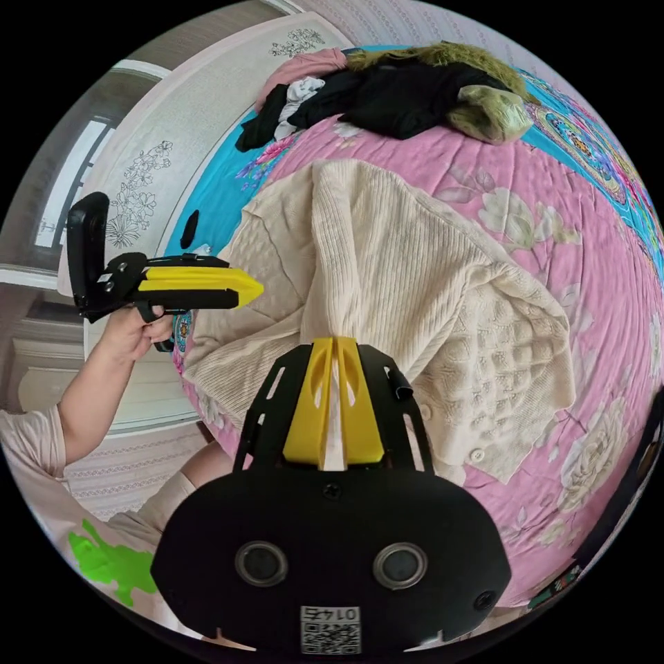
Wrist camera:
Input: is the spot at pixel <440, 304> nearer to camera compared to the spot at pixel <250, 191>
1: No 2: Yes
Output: 2
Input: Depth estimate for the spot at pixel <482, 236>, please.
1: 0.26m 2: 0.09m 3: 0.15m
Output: 3
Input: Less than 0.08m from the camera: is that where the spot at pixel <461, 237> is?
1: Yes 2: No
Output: 2
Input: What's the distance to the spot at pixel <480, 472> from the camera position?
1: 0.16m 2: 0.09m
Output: 1
